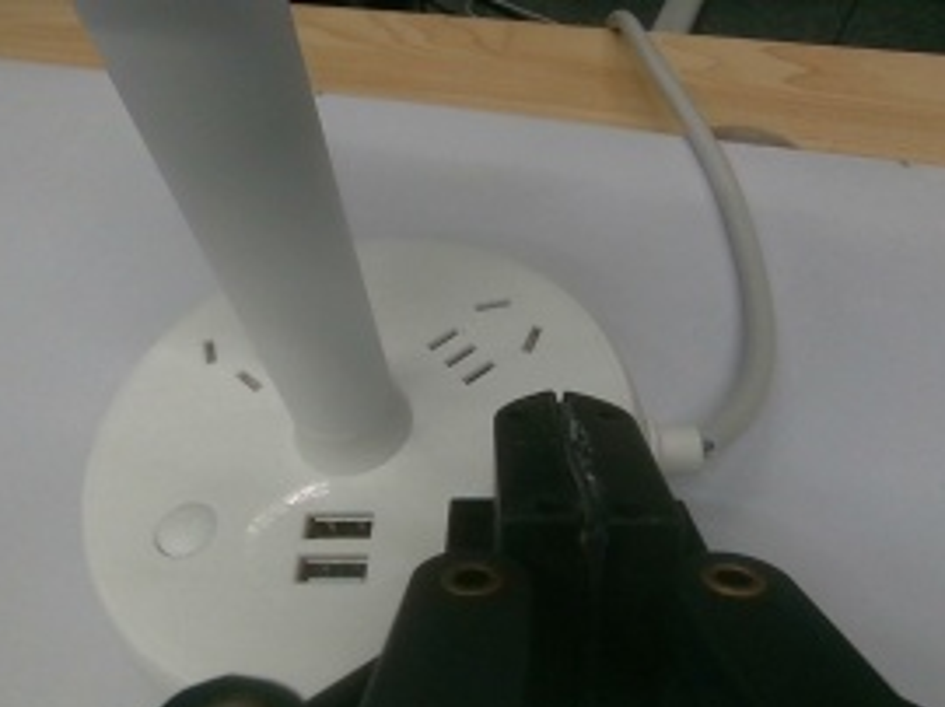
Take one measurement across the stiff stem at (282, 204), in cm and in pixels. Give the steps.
Physical span ≈ 2.2 cm
Endpoints: (200, 246), (334, 178)
Span in the image = √((334 − 200)² + (246 − 178)²) = 150 px
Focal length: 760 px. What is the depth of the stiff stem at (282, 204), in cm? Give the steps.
Distance = focal length × physical span / span in the image = 760 × 2.2 / 150 = 11.1 cm
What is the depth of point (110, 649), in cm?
16.6
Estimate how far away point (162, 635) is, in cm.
13.6
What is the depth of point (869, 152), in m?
0.272
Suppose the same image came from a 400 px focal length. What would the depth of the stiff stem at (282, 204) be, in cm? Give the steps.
Distance = focal length × physical span / span in the image = 400 × 2.2 / 150 = 5.9 cm
